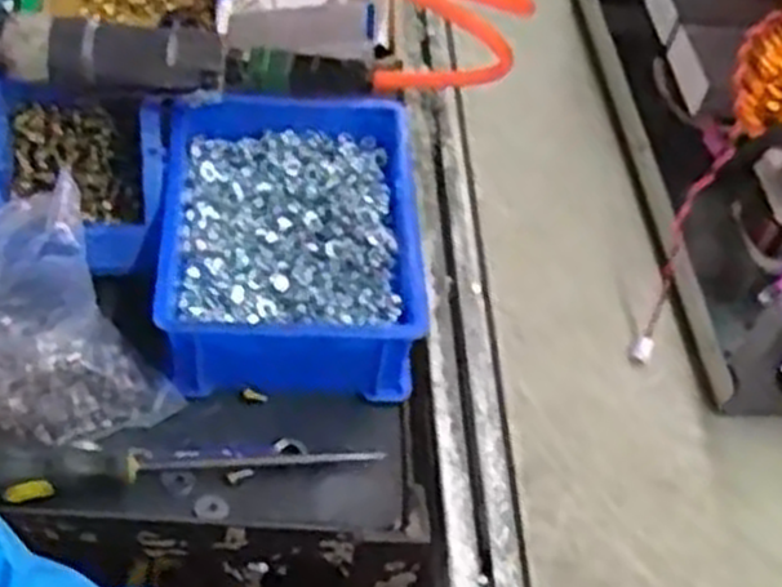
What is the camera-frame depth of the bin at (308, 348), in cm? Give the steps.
Edges: (281, 98), (281, 393)
Physical size across the line of sight ~ 18.0 cm
Apparent size = 393 - 98 = 295 px
Focal length ~ 1030 px
Depth = focal length * physical size / apparent size = 1030 * 18.0 / 295 = 62.8 cm
